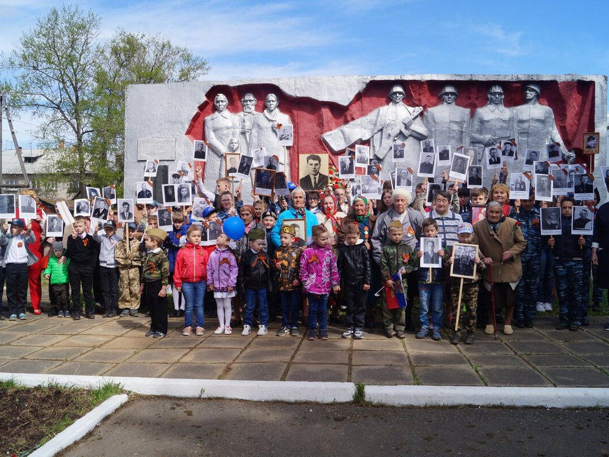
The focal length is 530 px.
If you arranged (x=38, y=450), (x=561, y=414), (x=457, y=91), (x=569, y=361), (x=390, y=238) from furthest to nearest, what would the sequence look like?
(x=457, y=91), (x=390, y=238), (x=569, y=361), (x=561, y=414), (x=38, y=450)

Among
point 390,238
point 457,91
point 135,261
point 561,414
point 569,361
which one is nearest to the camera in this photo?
point 561,414

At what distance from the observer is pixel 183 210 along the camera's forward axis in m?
9.38

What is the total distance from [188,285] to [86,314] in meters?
2.44

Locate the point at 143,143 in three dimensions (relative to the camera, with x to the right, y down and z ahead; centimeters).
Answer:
(-339, -180, 1128)

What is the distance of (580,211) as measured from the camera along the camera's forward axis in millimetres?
7393

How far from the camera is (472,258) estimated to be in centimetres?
673

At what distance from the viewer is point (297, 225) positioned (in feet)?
24.8

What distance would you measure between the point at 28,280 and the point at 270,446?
6843mm

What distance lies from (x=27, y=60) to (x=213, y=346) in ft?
87.8

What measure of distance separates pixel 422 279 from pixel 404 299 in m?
0.36

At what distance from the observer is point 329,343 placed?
22.1 feet

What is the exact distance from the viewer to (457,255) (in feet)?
22.2

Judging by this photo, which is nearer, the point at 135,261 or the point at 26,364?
the point at 26,364

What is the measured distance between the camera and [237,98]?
1124 centimetres

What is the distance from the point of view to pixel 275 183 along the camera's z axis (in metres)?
8.83

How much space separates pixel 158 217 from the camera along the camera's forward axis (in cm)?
857

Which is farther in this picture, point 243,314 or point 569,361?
point 243,314

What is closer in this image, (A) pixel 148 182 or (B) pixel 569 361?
(B) pixel 569 361

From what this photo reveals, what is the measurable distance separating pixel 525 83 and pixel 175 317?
802 cm

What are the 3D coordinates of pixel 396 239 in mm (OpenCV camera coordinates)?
(1200, 149, 6975)

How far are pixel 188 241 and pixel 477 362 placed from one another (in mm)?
4076

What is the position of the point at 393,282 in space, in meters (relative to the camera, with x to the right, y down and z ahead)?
(1.14, 0.69, 6.91)
